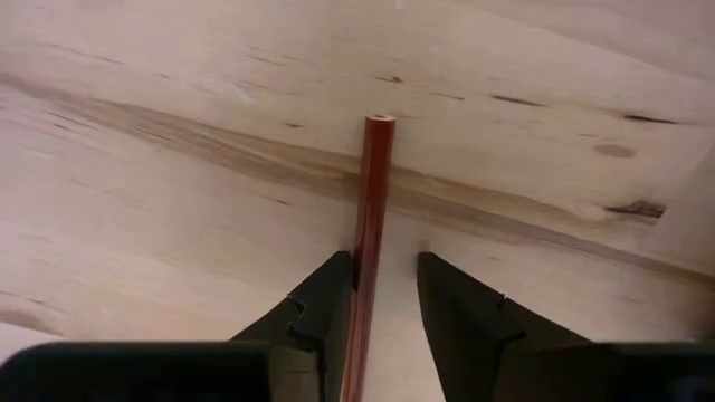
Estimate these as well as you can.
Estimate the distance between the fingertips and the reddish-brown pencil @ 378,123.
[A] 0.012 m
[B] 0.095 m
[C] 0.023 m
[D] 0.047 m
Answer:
D
